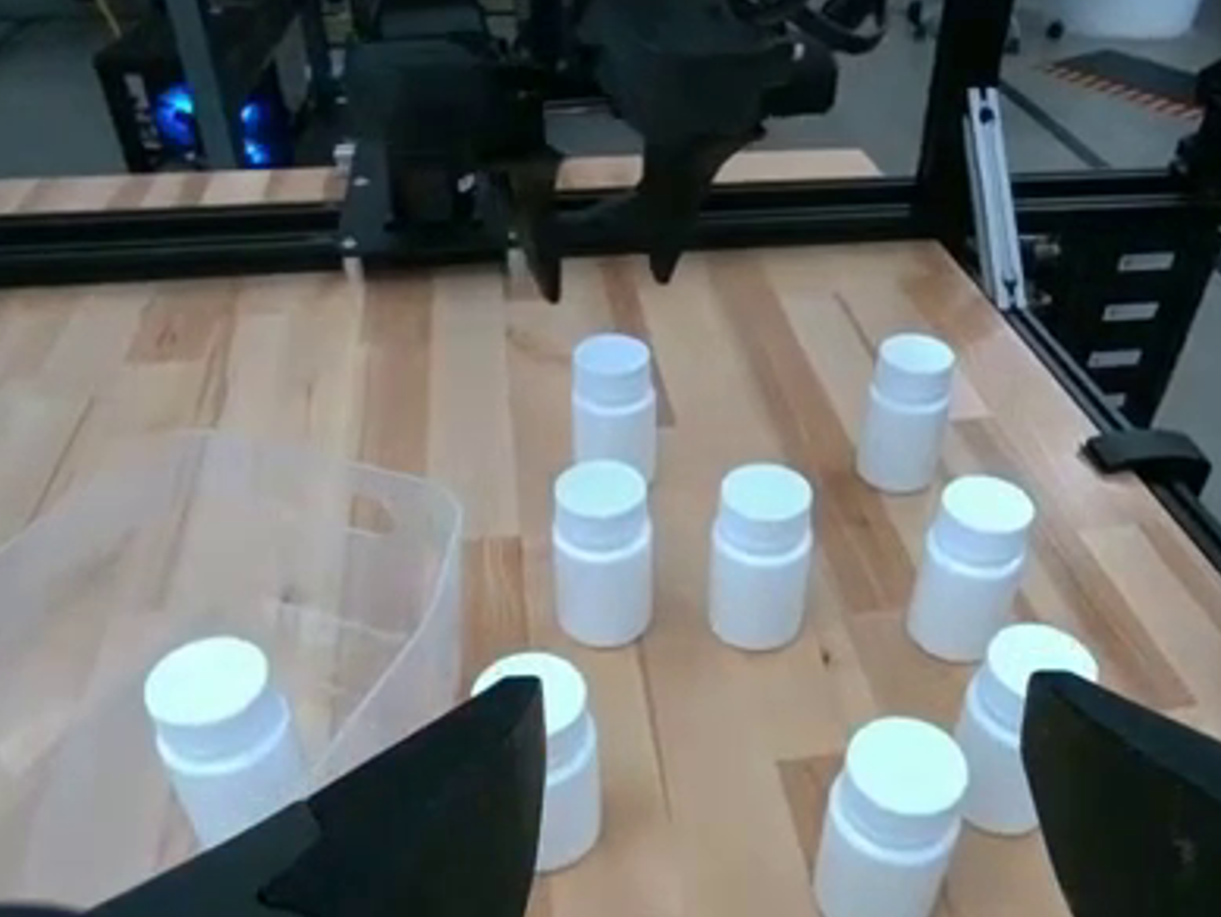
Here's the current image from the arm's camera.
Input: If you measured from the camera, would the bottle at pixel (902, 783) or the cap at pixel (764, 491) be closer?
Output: the bottle
